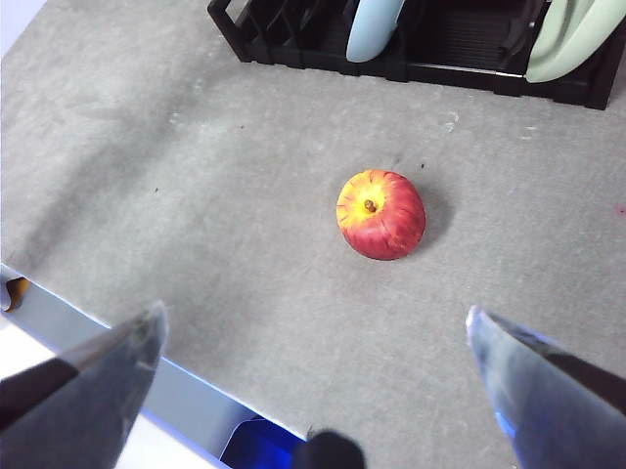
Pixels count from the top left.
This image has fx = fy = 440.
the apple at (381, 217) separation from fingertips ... 20.5 centimeters
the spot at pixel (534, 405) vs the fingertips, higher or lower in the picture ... lower
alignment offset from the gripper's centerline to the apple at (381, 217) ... right by 4.6 centimeters, down by 3.6 centimeters
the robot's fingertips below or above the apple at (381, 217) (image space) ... below
